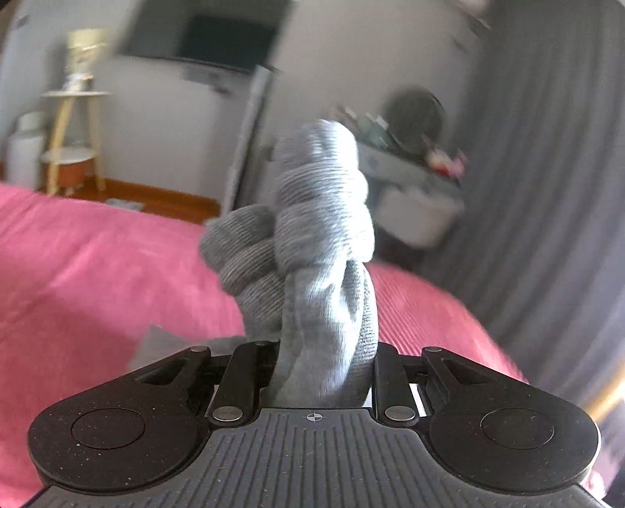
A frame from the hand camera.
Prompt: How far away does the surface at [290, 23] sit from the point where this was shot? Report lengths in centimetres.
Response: Approx. 131.9 cm.

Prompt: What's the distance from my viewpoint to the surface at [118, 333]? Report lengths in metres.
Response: Approx. 0.312 m.

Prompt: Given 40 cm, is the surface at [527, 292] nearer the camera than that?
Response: Nope.

